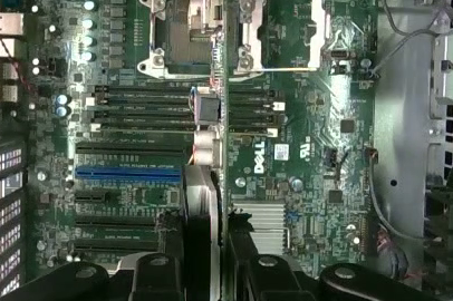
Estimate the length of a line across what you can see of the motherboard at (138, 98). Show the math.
Actual size ≈ 30.0 cm
Edges: (0, 100), (372, 97)
Apparent size = sqrt((372 - 0)^2 + (100 - 97)^2) = 372 px
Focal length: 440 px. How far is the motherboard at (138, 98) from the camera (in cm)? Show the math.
Distance = focal length * actual size / apparent size = 440 * 30.0 / 372 = 35.5 cm
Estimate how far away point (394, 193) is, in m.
0.369
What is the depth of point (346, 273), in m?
0.103
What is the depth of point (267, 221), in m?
0.356
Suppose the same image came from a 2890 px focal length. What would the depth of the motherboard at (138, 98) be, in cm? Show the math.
Distance = focal length * actual size / apparent size = 2890 * 30.0 / 372 = 233.1 cm
